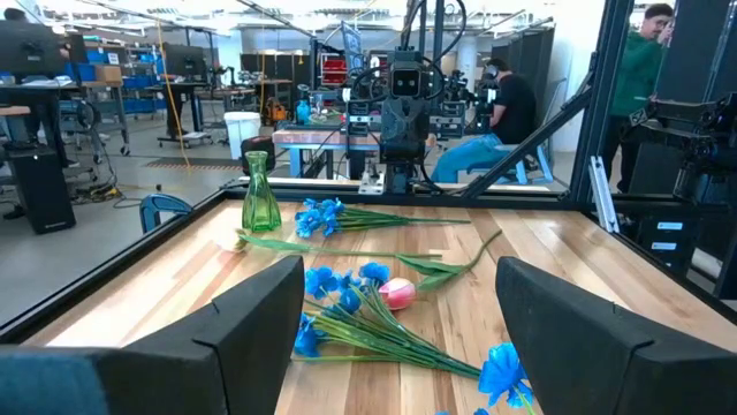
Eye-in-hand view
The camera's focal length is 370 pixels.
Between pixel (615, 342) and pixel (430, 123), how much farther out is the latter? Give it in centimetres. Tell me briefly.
Something like 51.2 cm.

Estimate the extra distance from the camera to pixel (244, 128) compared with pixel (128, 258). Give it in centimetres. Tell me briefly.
448.5 cm, approximately.

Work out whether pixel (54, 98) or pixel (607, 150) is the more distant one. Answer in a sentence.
My answer is pixel (54, 98).

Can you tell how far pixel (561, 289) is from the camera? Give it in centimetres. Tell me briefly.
Around 8.2 cm.

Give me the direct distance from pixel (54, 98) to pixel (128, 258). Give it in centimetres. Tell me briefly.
Just about 421.0 cm.

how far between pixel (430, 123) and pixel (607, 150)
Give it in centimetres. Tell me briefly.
40.6 cm or so.

